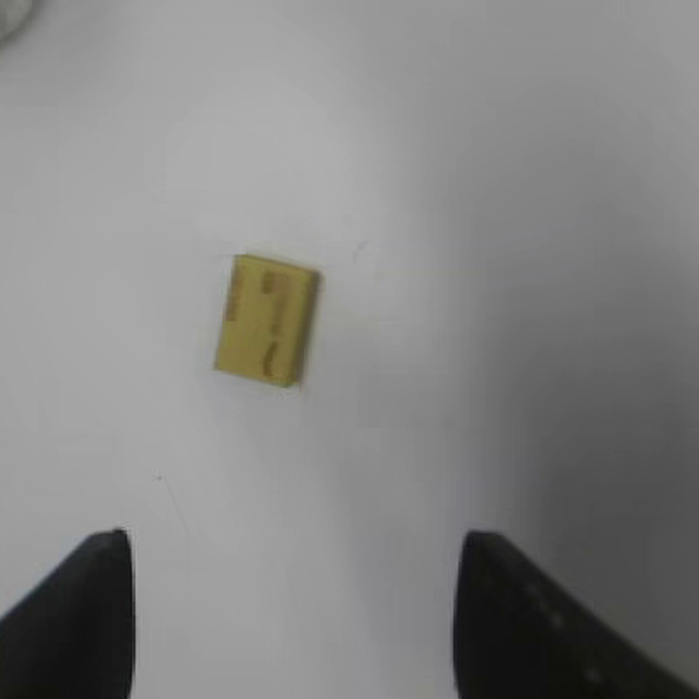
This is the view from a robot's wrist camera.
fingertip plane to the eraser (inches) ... 4
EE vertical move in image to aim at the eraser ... up
